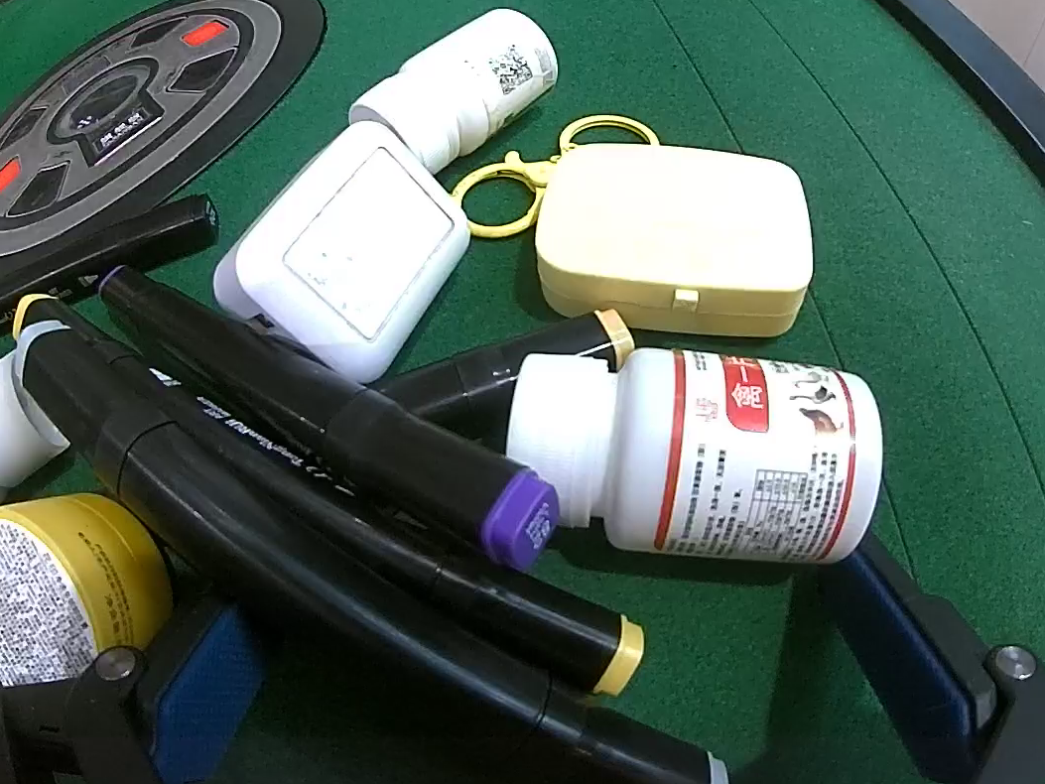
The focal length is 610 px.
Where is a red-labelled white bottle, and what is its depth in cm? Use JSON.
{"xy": [709, 457], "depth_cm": 8.7}
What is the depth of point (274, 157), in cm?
17.8
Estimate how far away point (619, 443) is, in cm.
9.0
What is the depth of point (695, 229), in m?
0.129
